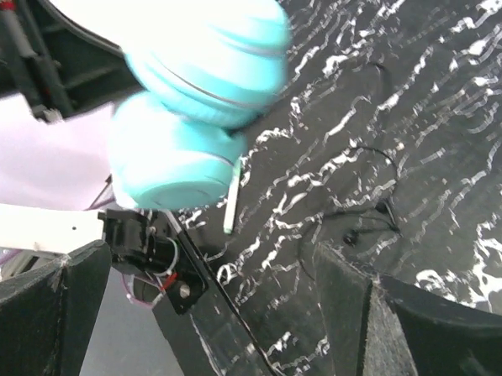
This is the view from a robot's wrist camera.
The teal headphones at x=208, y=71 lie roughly 8cm from the fingertips.
